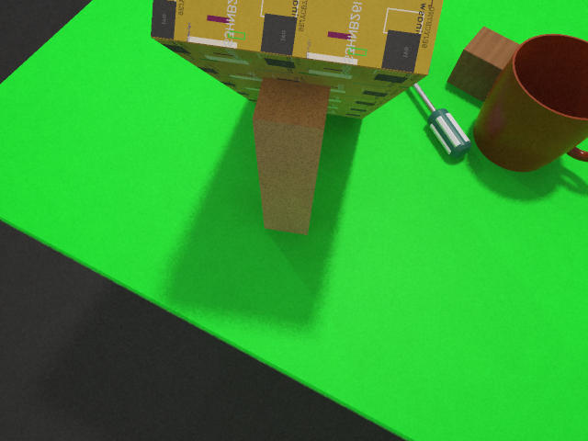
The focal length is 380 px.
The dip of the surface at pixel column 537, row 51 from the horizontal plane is 89 deg.
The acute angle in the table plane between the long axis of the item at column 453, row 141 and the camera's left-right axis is 67 deg.
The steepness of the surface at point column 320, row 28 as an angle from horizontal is 36 deg.
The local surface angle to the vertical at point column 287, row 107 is 90 deg.
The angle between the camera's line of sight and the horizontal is 66 deg.
